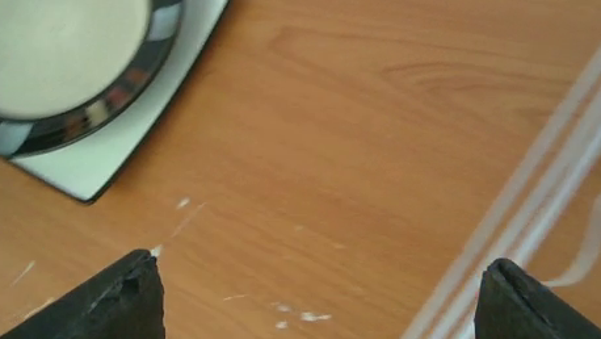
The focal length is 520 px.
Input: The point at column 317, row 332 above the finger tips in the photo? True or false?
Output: false
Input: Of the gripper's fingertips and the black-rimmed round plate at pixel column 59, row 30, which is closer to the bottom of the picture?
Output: the gripper's fingertips
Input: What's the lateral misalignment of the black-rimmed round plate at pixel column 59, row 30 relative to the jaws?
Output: left: 213 mm
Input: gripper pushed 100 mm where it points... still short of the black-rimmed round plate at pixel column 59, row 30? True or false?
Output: true
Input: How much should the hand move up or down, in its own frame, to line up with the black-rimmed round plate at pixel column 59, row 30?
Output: down: 68 mm
